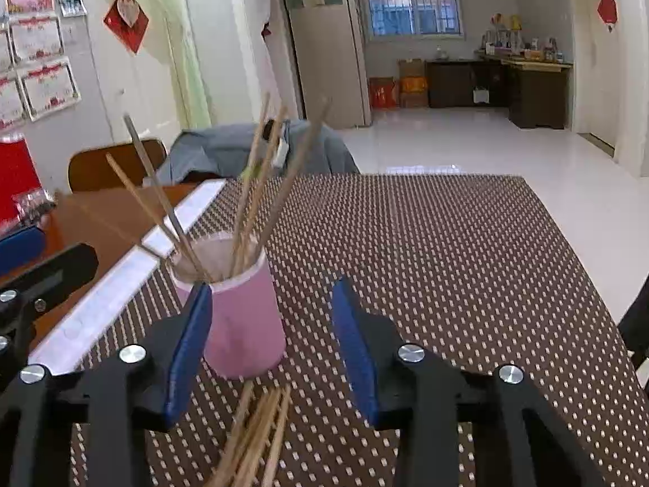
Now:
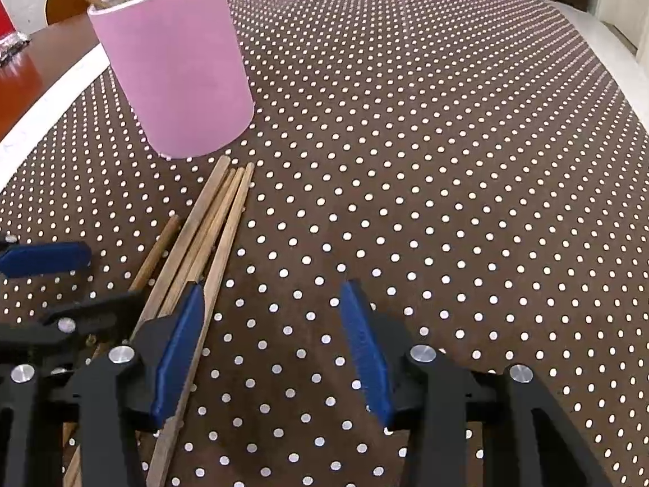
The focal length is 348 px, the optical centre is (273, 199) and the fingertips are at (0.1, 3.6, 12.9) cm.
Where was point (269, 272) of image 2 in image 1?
[308, 458]
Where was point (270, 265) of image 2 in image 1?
[308, 455]
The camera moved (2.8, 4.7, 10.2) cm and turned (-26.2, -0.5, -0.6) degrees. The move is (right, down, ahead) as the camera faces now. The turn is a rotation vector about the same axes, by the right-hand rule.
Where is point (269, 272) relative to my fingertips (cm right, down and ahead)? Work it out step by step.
In image 1: (308, 458)
Lens distortion: too large to triangulate
Depth by eye ≈ 16.2 cm
Right of the camera = (x − centre x) × depth / focal length = (269 − 273) × 16.2 / 348 = -0.2 cm
Down from the camera = (y − centre y) × depth / focal length = (272 − 199) × 16.2 / 348 = 3.4 cm
From the fingertips = (right, down, depth) − fingertips = (-0.2, 3.4, 16.2) − (0.1, 3.6, 12.9) = (-0.3, -0.2, 3.3) cm
Is that point where the fingertips would close? no
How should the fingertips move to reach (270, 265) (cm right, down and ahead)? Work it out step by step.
In image 1: (308, 455)
Lens distortion: too large to triangulate
Depth by eye ≈ 16.4 cm
Right of the camera = (x − centre x) × depth / focal length = (270 − 273) × 16.4 / 348 = -0.1 cm
Down from the camera = (y − centre y) × depth / focal length = (265 − 199) × 16.4 / 348 = 3.1 cm
From the fingertips = (right, down, depth) − fingertips = (-0.1, 3.1, 16.4) − (0.1, 3.6, 12.9) = (-0.2, -0.5, 3.5) cm
Is that point where the fingertips would close? no
